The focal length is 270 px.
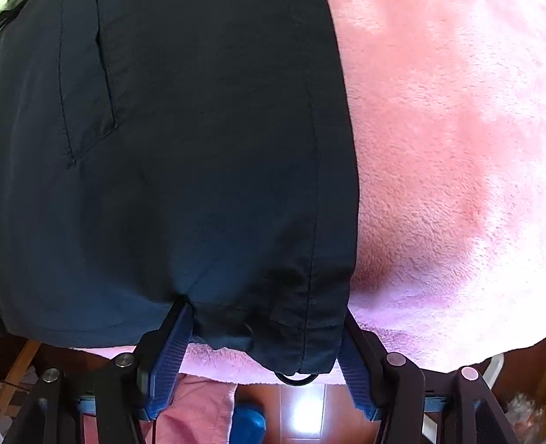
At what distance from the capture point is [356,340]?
84 mm

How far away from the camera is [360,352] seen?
7.8cm

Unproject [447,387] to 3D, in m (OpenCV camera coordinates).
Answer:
(0.056, 0.050, 0.059)

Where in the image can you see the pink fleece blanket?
(465, 114)

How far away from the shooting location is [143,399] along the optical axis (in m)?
0.055

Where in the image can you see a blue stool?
(247, 442)

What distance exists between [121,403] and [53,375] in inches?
1.14

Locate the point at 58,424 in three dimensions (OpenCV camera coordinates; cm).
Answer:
(-5.5, 5.2, 3.7)

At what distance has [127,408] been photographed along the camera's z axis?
48 mm

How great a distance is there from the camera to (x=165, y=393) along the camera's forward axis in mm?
67

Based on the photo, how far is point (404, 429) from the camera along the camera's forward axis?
0.045 metres

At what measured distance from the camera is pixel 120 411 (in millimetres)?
47

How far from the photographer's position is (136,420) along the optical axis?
4.8cm
